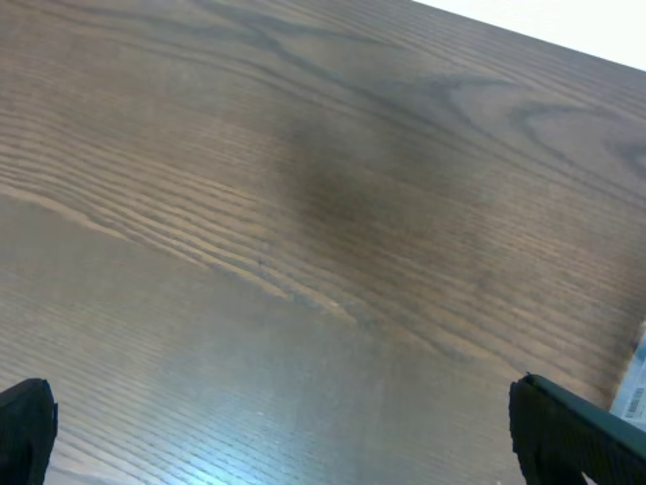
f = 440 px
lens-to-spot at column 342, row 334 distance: 382 millimetres
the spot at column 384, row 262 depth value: 402 millimetres
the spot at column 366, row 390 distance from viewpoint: 371 millimetres
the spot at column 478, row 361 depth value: 383 millimetres
